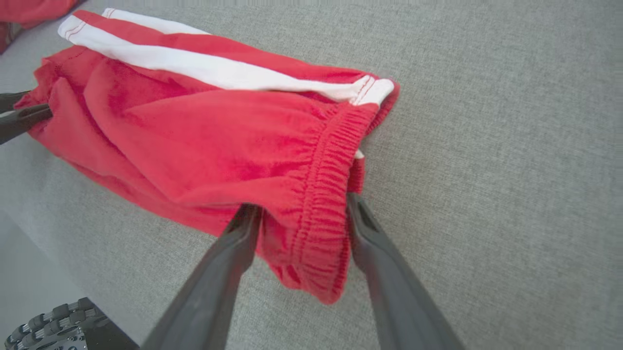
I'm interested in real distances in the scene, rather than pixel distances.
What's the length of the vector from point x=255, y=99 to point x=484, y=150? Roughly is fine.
My estimate is 122 millimetres.

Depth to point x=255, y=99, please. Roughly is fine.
Approximately 131 millimetres.

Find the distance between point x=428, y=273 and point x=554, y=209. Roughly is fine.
Just about 65 millimetres.

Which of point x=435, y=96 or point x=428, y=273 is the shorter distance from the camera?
Point x=428, y=273.

